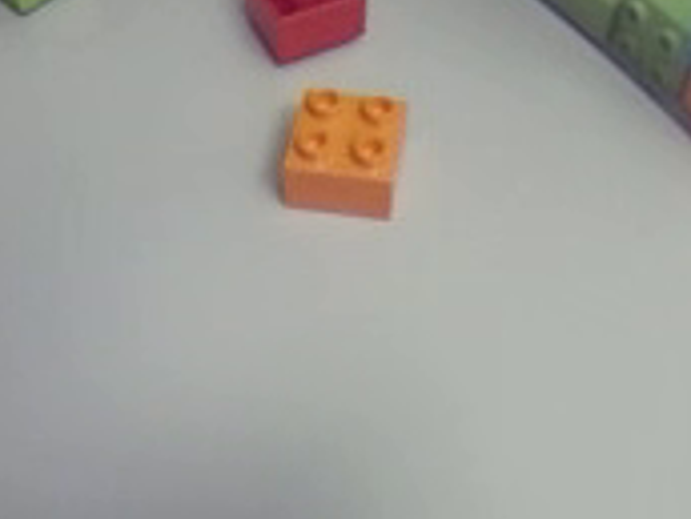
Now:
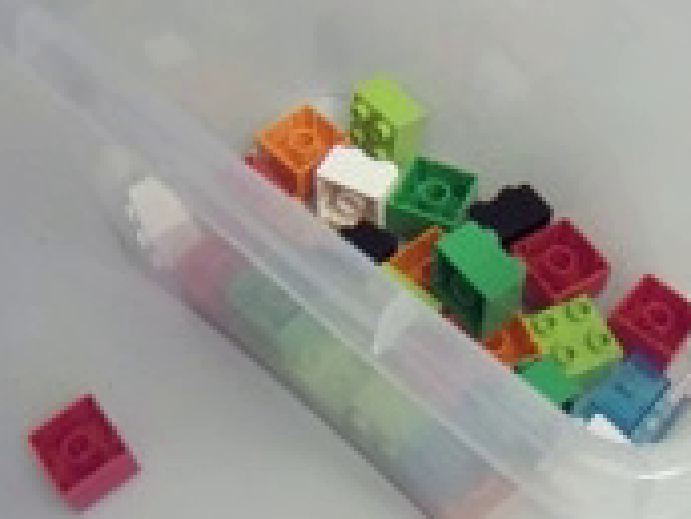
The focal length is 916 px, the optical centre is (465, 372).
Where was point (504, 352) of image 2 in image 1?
out of view
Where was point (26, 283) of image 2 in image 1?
out of view
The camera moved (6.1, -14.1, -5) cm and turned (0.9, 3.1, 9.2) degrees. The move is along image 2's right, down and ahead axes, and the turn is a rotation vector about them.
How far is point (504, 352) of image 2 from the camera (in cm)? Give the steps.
In image 1: out of view, so can't triangulate
Estimated depth ≈ 35.8 cm
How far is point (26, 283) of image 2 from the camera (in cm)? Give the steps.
In image 1: out of view, so can't triangulate
Estimated depth ≈ 38.5 cm
